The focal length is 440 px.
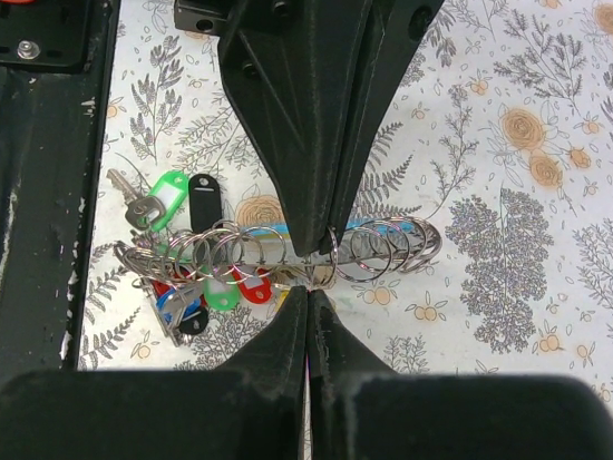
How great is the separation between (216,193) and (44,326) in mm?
135

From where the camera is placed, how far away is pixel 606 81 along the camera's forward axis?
40.2 cm

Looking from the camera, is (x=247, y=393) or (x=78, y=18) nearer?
(x=247, y=393)

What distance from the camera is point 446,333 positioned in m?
0.301

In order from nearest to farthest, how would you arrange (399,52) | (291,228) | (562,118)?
(399,52), (291,228), (562,118)

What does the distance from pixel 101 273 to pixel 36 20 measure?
0.195 metres

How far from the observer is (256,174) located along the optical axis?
31.8 cm

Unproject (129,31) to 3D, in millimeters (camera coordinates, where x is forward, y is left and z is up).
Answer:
(341, 137, 153)

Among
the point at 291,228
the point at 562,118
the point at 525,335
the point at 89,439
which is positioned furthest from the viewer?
the point at 562,118

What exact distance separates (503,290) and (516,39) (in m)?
0.240

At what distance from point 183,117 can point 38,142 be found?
0.099 meters

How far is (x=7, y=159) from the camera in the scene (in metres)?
0.292

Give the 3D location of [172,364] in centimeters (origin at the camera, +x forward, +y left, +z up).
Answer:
(26.8, 8.3, -8.4)

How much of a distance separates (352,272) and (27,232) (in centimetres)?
21.5

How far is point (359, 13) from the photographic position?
4.75 inches

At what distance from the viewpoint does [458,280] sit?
315 millimetres

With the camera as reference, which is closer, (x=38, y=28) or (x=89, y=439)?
(x=89, y=439)

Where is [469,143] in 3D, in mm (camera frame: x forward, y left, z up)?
(356, -133, 71)

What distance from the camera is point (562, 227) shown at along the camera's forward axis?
343 mm

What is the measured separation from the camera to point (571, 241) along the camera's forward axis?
1.117 ft

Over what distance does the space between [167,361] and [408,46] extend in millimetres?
226

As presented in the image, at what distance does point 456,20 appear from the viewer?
15.64 inches

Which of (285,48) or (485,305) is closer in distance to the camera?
(285,48)
